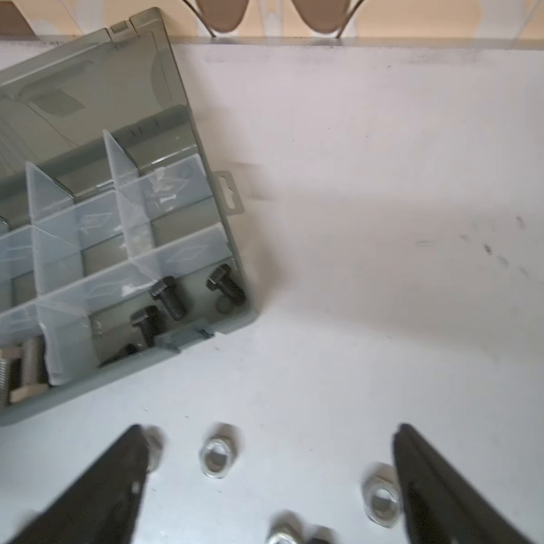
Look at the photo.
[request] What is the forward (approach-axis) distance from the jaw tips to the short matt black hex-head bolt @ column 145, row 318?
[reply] 151 millimeters
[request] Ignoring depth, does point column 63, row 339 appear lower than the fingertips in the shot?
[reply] no
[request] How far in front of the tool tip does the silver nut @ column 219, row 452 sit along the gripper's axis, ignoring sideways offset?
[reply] 91 millimeters
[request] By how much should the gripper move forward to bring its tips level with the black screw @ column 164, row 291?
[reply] 167 millimeters
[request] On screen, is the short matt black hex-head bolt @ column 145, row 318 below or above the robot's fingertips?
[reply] above
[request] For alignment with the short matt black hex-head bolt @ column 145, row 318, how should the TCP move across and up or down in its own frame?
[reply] 104 millimeters left and 64 millimeters down
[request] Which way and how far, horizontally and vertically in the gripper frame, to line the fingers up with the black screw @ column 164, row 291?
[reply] 91 millimeters left and 48 millimeters down
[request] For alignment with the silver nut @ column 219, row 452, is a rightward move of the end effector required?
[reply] no
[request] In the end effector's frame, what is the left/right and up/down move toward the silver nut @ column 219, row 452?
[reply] 39 millimeters left and 138 millimeters down
